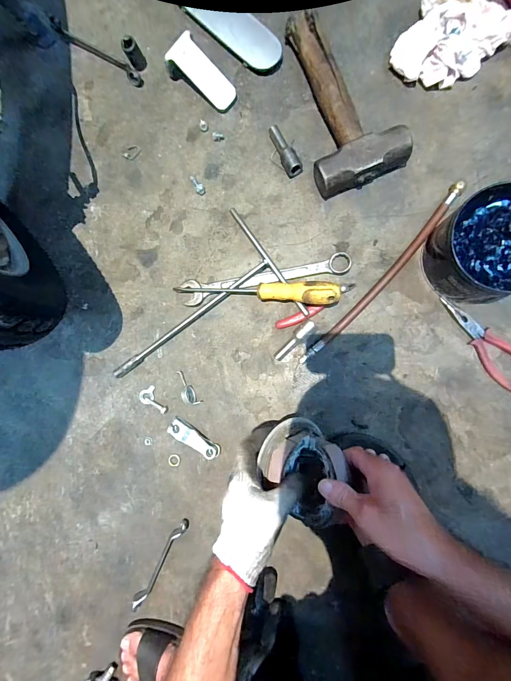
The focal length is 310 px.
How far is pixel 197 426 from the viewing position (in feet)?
1.598

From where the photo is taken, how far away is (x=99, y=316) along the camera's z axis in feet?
1.721

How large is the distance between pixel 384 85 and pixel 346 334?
0.371 metres

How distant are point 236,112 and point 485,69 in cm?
35.9

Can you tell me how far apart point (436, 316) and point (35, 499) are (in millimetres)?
710

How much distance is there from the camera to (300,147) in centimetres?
47.4

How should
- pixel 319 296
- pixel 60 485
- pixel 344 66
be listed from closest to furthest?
pixel 319 296 < pixel 344 66 < pixel 60 485

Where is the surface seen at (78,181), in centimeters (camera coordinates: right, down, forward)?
(-30.4, -27.2, 53.3)

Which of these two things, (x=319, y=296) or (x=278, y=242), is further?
(x=278, y=242)

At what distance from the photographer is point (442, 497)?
17.13 inches

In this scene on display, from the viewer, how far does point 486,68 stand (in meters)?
0.440

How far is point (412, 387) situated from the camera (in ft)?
1.464

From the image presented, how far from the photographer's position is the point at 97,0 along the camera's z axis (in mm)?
546

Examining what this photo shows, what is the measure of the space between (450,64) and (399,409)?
48.0 centimetres

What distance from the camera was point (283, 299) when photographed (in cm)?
43.8

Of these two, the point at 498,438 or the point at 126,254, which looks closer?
the point at 498,438

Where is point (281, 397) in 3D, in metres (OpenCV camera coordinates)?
(0.040, 0.086, 0.471)

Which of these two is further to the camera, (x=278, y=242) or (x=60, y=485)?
(x=60, y=485)

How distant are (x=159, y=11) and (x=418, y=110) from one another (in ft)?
1.494

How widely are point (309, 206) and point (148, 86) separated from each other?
1.125ft

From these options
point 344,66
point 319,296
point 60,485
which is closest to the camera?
point 319,296

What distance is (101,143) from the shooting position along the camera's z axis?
0.532 m

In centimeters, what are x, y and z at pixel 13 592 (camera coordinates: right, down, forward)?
(-41.3, 43.0, 53.0)
